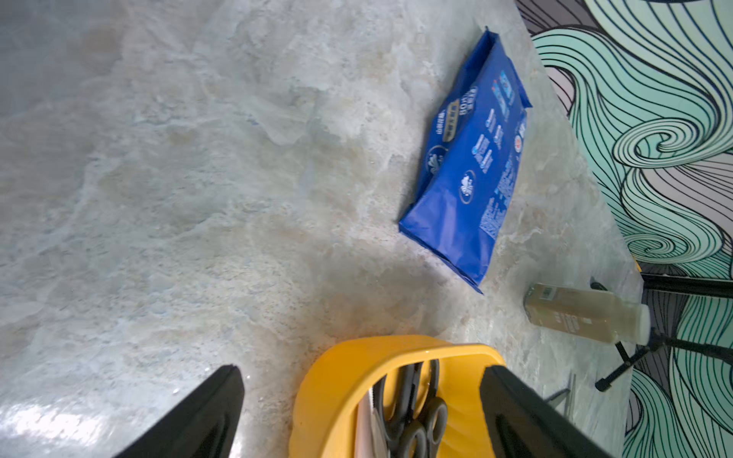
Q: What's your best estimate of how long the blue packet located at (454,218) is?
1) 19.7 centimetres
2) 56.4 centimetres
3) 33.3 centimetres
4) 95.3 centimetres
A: 1) 19.7 centimetres
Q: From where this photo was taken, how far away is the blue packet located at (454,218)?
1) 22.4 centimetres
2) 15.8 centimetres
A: 1) 22.4 centimetres
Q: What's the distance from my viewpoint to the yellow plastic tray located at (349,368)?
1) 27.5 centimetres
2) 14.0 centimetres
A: 2) 14.0 centimetres
